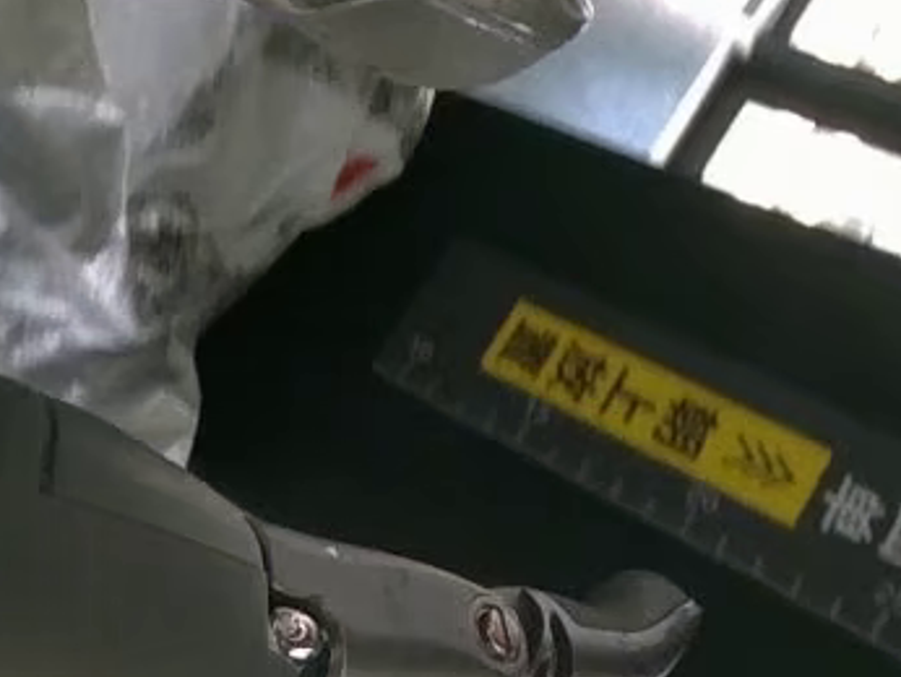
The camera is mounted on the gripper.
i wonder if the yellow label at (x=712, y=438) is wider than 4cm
No
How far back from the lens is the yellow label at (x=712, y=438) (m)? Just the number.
0.281
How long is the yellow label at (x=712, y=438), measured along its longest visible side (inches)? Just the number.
3.5
